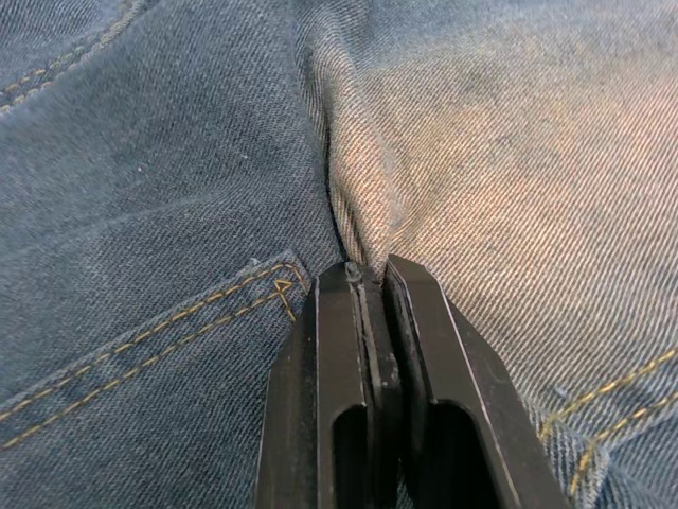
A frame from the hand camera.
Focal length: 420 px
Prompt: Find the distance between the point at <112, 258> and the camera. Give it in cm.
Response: 9.8 cm

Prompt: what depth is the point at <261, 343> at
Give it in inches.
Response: 3.6 in

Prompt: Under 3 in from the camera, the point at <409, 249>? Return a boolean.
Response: false

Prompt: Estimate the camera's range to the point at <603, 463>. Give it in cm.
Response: 7.5 cm

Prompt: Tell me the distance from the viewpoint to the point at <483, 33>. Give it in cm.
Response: 12.0 cm

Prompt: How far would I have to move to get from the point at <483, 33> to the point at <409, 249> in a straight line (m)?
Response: 0.071 m

